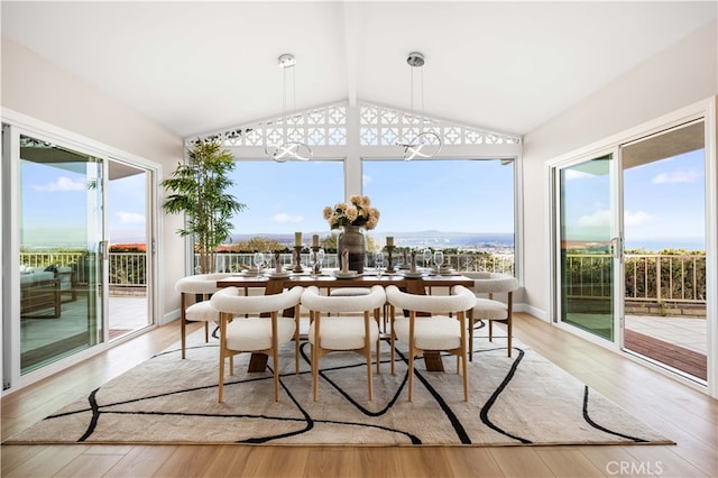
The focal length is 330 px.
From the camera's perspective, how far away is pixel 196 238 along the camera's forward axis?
4957 mm

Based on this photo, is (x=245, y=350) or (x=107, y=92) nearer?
(x=245, y=350)

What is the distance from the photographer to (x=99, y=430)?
6.25ft

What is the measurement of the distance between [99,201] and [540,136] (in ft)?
17.4

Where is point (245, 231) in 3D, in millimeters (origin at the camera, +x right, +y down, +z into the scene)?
(-1745, -112, 5125)

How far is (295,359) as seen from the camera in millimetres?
2908

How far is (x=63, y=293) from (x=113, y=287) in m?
4.15

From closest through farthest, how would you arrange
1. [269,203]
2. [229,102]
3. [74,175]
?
[74,175] < [229,102] < [269,203]

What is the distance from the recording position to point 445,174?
18.7 ft

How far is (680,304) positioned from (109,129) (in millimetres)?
7206

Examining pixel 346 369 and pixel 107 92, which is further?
pixel 107 92

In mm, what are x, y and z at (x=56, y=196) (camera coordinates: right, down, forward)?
(-2667, -371, 2951)

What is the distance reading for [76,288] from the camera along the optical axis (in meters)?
3.17

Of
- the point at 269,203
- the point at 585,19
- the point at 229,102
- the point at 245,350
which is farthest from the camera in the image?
the point at 269,203

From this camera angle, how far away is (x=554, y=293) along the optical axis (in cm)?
428

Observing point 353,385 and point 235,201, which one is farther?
point 235,201

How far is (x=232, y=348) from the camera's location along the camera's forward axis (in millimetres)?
2223

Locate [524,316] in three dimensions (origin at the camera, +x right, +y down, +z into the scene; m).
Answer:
(2.29, 1.08, 4.62)

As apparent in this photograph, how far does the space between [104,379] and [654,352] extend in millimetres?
4841

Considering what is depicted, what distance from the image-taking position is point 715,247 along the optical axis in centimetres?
231

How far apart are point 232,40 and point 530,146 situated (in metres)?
4.02

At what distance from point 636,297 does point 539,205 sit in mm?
1888

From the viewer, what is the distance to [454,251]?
5.38m
